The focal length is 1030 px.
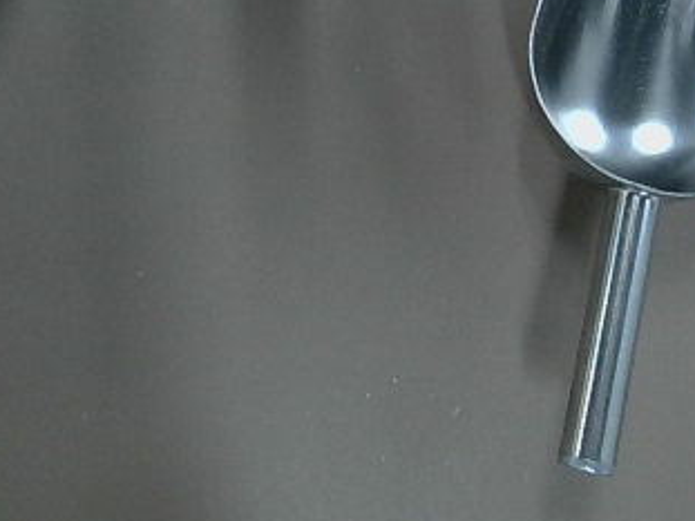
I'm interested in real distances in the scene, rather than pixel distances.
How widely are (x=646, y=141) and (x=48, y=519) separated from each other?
25.2 cm

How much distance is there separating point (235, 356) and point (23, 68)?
13.1 cm

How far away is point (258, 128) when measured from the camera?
15.12 inches

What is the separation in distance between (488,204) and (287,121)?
0.082 metres

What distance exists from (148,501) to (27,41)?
0.173 metres

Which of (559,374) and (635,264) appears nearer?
(635,264)

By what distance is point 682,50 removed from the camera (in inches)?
14.39

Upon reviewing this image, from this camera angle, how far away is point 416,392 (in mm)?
388

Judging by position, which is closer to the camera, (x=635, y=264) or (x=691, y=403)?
(x=635, y=264)

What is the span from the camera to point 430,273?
38.7 cm

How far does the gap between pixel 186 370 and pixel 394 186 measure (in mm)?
101

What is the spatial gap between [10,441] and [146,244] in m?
0.084

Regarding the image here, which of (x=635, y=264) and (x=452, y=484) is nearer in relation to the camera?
(x=635, y=264)

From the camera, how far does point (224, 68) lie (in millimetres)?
383

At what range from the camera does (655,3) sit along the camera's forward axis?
0.367m

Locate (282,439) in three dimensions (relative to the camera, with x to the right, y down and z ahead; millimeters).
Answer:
(-23, 65, 387)

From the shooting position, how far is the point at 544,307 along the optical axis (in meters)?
0.389

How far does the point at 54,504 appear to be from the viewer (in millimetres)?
385

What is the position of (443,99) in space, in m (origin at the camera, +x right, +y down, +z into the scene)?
(0.036, -0.061, 0.386)

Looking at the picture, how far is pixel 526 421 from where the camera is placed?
0.390 meters

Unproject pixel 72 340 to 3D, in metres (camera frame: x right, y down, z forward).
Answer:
(-0.099, 0.028, 0.384)
